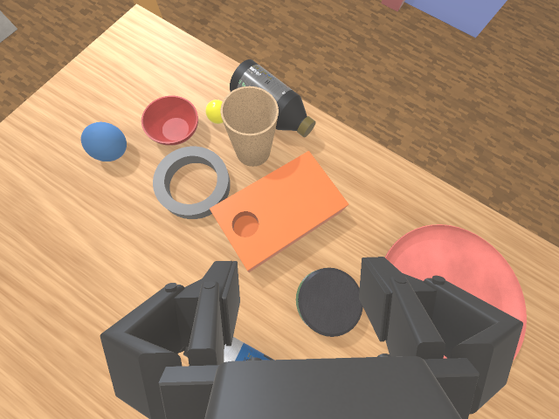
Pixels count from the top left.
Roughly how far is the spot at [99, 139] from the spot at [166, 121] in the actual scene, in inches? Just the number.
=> 4
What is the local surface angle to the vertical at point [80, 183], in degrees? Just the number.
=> 90
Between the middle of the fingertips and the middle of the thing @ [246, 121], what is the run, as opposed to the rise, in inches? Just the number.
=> 8
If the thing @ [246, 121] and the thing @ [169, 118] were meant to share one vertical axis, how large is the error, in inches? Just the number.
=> 5
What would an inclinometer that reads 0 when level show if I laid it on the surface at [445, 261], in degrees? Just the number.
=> 0
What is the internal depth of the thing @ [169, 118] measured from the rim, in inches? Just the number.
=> 1
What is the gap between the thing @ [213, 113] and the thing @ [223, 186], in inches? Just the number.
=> 2
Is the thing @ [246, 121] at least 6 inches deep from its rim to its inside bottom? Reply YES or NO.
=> NO
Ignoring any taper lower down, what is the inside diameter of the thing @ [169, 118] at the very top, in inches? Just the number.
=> 3
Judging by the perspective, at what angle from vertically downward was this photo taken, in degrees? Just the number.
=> 17
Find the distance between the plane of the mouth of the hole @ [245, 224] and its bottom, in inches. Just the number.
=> 1
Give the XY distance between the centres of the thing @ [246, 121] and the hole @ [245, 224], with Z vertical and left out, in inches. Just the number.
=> 5
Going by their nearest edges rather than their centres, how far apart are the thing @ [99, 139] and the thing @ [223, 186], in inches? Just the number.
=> 2
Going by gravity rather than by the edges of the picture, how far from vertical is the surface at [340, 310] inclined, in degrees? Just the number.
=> 90
